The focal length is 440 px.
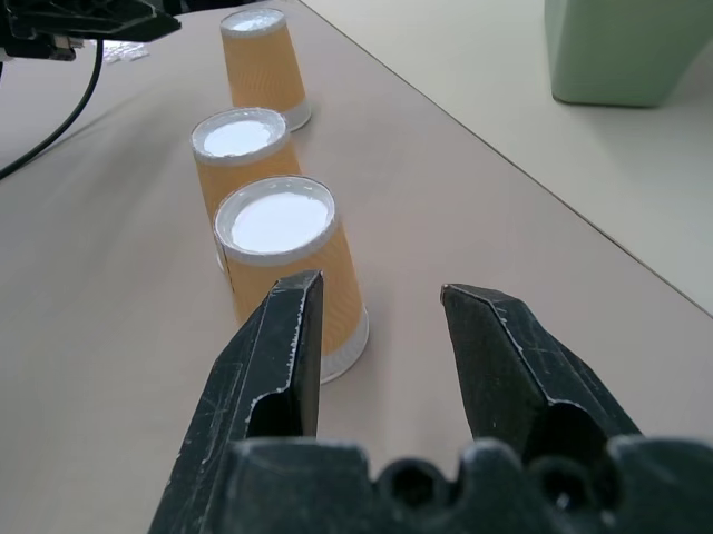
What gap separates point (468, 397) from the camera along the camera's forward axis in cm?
9.1

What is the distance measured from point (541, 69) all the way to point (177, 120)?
1.205 feet

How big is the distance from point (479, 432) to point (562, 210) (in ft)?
0.852

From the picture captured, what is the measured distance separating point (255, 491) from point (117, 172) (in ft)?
1.200

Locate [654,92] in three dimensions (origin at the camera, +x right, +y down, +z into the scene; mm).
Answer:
(255, -146, 364)

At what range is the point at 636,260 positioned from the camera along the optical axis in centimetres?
26.9

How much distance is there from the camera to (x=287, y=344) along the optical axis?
67mm

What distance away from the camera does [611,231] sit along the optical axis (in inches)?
11.23

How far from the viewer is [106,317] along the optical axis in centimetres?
25.2

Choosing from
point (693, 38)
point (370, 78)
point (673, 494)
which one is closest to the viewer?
point (673, 494)

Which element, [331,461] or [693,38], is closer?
[331,461]

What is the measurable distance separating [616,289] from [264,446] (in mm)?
258

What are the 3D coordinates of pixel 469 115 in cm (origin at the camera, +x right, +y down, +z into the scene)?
(10.8, -13.8, 39.8)

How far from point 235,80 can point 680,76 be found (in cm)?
36.1

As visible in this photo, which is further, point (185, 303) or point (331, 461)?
point (185, 303)

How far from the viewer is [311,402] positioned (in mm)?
74

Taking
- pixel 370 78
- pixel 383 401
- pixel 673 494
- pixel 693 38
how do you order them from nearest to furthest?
pixel 673 494 < pixel 383 401 < pixel 693 38 < pixel 370 78

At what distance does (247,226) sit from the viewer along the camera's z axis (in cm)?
17.6

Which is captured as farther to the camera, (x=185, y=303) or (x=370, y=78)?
(x=370, y=78)

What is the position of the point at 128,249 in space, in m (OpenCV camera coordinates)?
(-0.147, -0.011, 0.290)

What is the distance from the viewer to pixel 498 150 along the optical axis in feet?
1.168

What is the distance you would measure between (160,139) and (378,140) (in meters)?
0.191

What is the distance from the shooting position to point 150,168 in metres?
0.356
